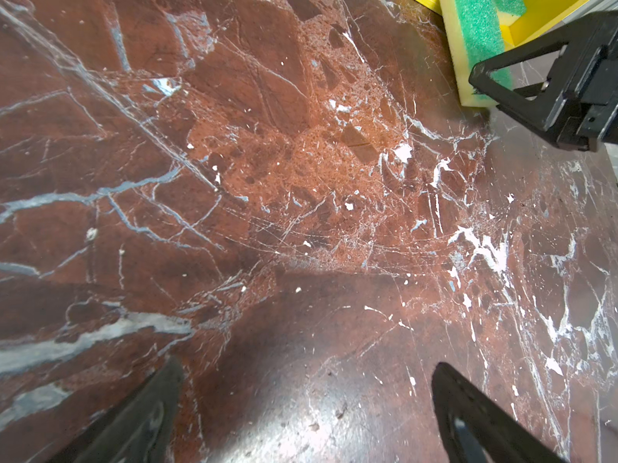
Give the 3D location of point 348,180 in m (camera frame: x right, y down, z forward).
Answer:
(0.027, -0.033, 0.181)

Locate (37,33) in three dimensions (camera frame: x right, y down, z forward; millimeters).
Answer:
(-121, -83, 113)

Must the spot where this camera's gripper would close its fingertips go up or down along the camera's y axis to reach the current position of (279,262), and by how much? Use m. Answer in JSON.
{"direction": "up", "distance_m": 0.034}

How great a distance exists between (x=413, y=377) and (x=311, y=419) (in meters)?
0.076

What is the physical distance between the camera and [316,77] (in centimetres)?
18.7

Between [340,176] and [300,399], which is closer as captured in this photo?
[300,399]

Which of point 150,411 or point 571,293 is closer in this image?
point 150,411

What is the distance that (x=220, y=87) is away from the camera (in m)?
0.149

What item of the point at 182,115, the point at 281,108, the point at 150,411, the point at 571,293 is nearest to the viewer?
the point at 150,411

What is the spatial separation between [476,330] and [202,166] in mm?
230

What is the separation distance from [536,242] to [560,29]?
0.192 metres

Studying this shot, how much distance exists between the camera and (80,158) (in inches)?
4.36

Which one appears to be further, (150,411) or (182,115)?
(182,115)

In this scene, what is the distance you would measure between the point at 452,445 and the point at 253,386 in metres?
0.083

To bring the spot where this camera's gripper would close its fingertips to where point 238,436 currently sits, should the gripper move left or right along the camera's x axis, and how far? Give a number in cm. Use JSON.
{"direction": "left", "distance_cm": 3.0}

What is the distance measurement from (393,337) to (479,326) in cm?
9.4

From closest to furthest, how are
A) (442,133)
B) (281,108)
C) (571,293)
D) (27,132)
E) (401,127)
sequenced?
(27,132) → (281,108) → (401,127) → (442,133) → (571,293)

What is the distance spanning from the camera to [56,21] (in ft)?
0.383

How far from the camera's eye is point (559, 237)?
32.0 cm

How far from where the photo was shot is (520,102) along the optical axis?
0.206 meters

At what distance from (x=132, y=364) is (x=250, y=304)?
53mm

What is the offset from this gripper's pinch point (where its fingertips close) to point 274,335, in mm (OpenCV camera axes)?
(-16, 0, 39)

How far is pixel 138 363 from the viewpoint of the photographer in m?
0.106

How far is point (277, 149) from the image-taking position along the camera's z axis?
15.9 cm

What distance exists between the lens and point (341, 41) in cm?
20.7

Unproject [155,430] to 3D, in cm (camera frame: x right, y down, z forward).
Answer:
(-4.9, 6.0, 8.2)

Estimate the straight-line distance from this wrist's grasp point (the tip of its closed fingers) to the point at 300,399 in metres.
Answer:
0.049
